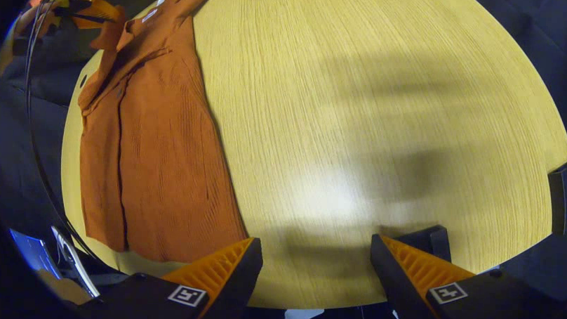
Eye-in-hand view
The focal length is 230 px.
what is distance between the surface at [233, 277] and the surface at [290, 81]
Report lengths in mm.

Just about 191 mm.

Is the surface at [448, 76] more remote from the camera than the surface at [233, 277]?

Yes.

What's the range from the camera to the surface at [160, 17] (mm)?

Maybe 348 mm.

nearer the camera? the surface at [502, 188] or the surface at [290, 81]

The surface at [502, 188] is closer to the camera.

How far is the surface at [470, 13] from me, looking through this camera (mm)?

137 mm.

The surface at [504, 102] is how far from the camera (mm)?

Looks like 123 mm.

